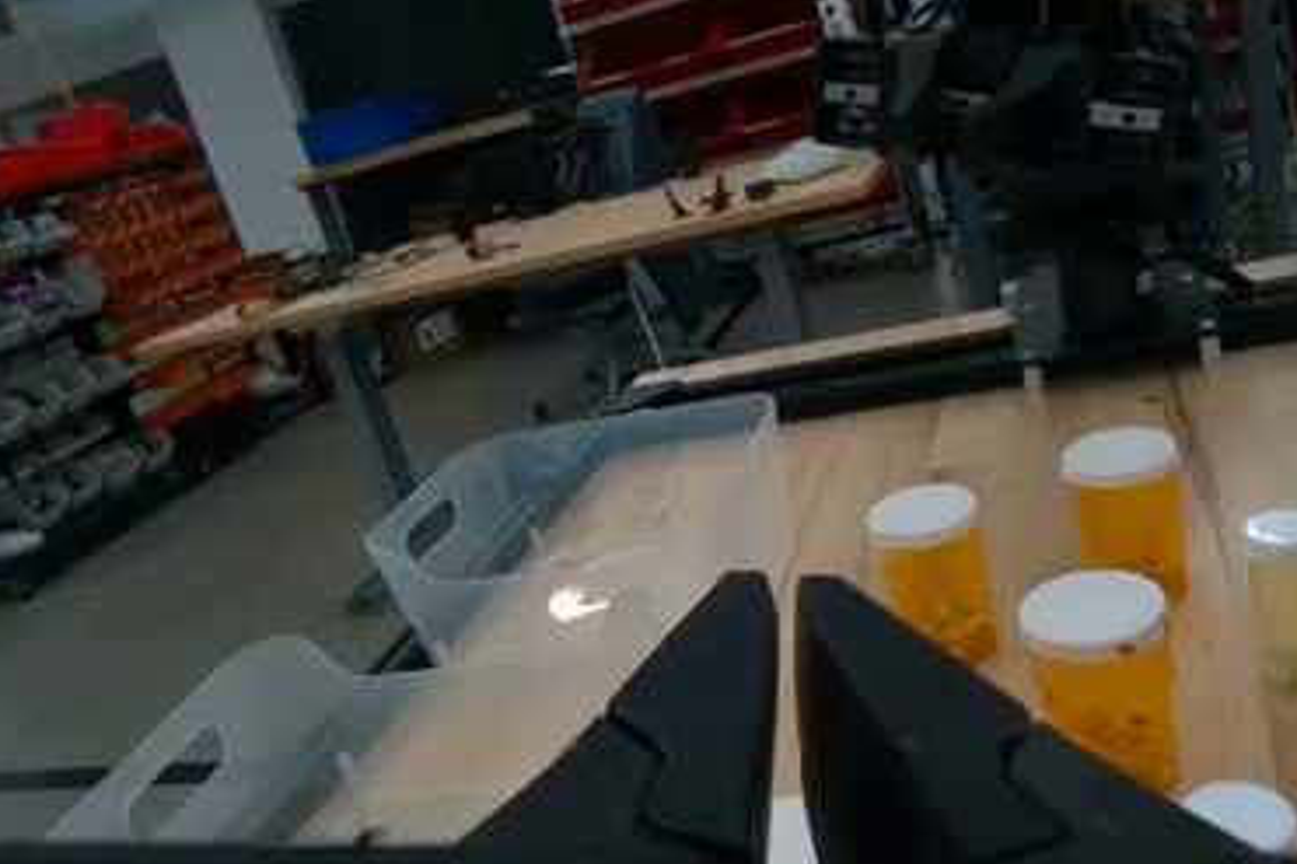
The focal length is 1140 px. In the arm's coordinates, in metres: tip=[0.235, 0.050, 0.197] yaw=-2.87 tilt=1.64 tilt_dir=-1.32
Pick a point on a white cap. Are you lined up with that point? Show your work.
White cap: pixel (1088, 617)
Where the gripper would land if lowered straight down: below the picture
Offset right in the picture ~ 0.084 m
Offset up in the picture ~ 0.230 m
Picture right, in the arm's axes = (cos(yaw), sin(yaw)) = (cos(-2.87), sin(-2.87)) = (-0.963, -0.268)
Picture up, in the arm's axes = (-sin(yaw), cos(yaw)) = (0.268, -0.963)
Move = offset right * picture right + offset up * picture up = 0.084 * (-0.963, -0.268) + 0.230 * (0.268, -0.963) = (-0.019, -0.244) m
New position = tip + move = (0.235, 0.050) + (-0.019, -0.244) = (0.216, -0.194) m
Distance to move = sqrt((-0.019)**2 + (-0.244)**2) = 0.245 m
Lined up (within 0.02 m)? 0.245 >= 0.02, so no
